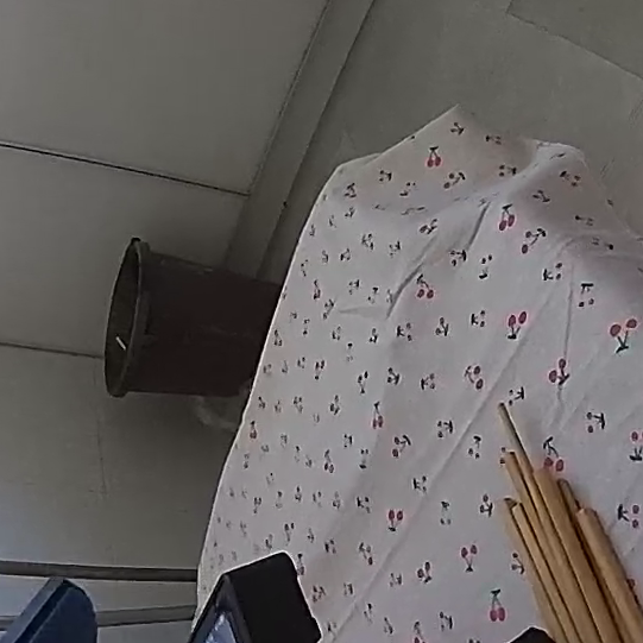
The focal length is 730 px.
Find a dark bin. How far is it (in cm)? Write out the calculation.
Position in the image: (190, 328)
Endpoints: (165, 392), (204, 267)
Size in pixels = sqrt((204 - 165)^2 + (392 - 267)^2) = 131 px
Real size: about 21.0 cm
Distance = focal length * real size / size in pixels = 730 * 21.0 / 131 = 117.0 cm
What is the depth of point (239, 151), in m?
1.223
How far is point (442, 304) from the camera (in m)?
0.439
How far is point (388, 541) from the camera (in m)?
0.456
